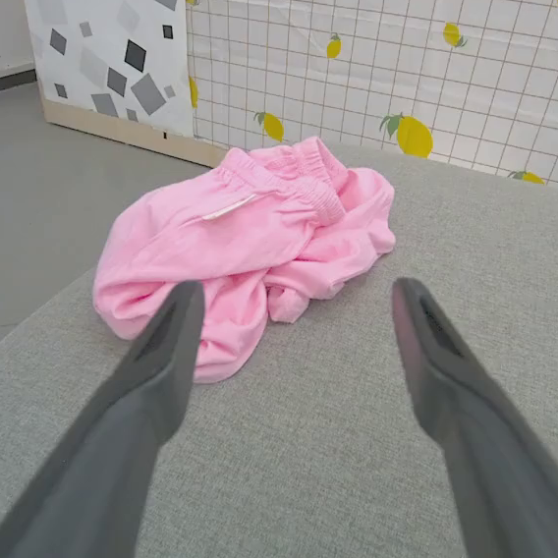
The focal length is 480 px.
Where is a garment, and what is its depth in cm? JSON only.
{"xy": [282, 215], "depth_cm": 29.1}
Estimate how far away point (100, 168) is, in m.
1.283
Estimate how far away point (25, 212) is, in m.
1.093
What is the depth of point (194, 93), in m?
1.190
